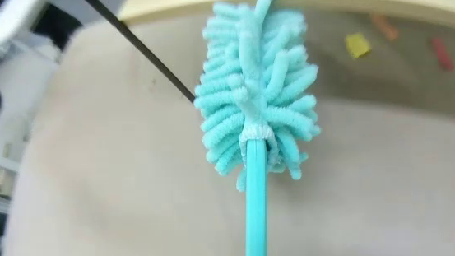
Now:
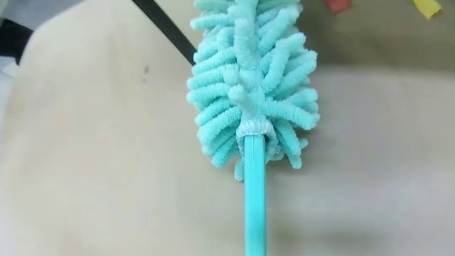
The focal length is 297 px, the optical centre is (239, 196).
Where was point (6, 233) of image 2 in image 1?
[35, 186]
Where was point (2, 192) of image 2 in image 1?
[36, 155]
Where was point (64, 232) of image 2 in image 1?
[82, 187]
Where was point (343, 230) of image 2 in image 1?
hidden
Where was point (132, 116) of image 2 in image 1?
[140, 113]
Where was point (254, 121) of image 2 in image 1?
moved
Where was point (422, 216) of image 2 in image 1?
[310, 198]
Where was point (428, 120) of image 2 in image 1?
[329, 134]
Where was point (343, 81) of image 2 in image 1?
hidden
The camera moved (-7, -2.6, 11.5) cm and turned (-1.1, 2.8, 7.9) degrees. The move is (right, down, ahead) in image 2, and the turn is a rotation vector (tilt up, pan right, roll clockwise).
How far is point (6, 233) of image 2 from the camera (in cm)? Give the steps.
Same point in image 1: (35, 186)
Lens distortion: too large to triangulate
Depth by eye: about 31.7 cm
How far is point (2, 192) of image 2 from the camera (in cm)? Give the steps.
Same point in image 1: (36, 155)
Lens distortion: too large to triangulate
Depth by eye: about 33.3 cm
